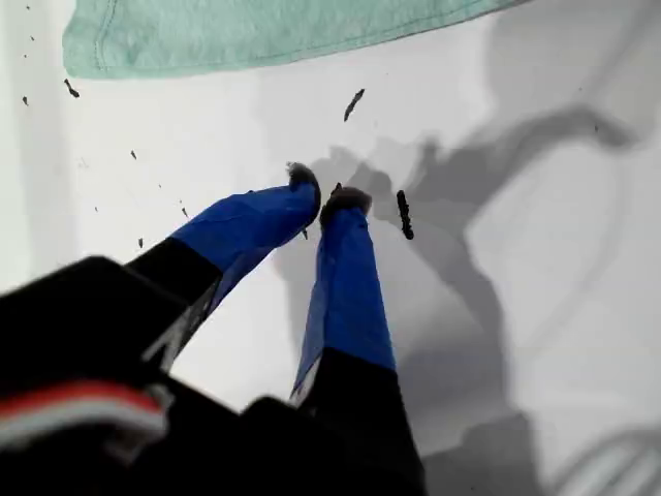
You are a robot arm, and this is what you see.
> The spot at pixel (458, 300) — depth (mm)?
~173 mm
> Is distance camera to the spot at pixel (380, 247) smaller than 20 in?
Yes
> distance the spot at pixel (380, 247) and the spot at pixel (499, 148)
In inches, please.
~2.1 in
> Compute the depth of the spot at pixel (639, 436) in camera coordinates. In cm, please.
~15.7 cm
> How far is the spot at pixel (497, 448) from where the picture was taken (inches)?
~7.0 in
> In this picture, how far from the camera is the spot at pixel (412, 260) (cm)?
~17.7 cm
